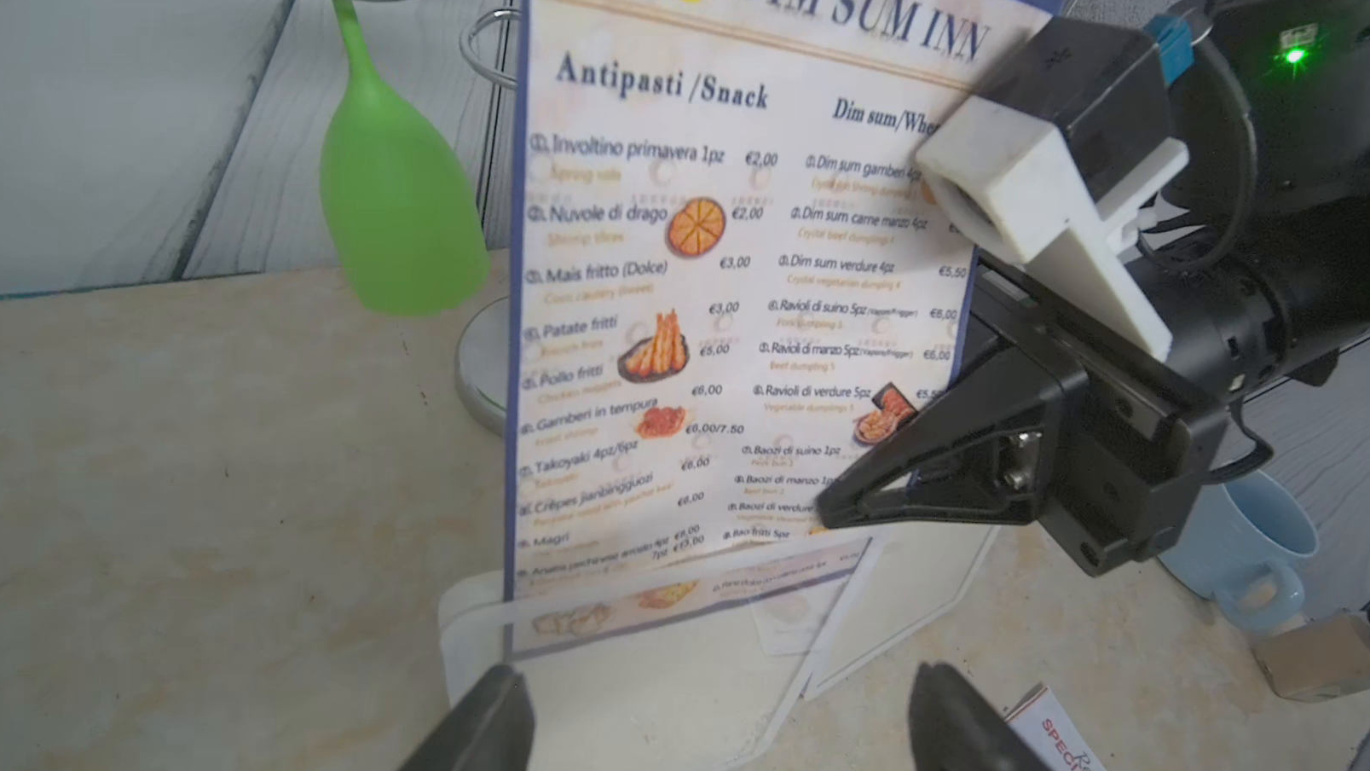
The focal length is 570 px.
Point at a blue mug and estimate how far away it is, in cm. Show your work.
Position in the image: (1251, 533)
Opposite edges: (1212, 598), (1293, 498)
Apparent size = sqrt((1293 - 1212)**2 + (598 - 498)**2) = 129 px
Physical size ~ 11.8 cm
Distance from the camera = focal length * physical size / apparent size = 570 * 11.8 / 129 = 52.1 cm
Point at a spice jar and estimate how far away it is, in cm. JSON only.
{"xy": [1353, 651], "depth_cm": 43.7}
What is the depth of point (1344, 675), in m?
0.44
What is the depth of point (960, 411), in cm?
17.0
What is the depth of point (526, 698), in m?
0.10
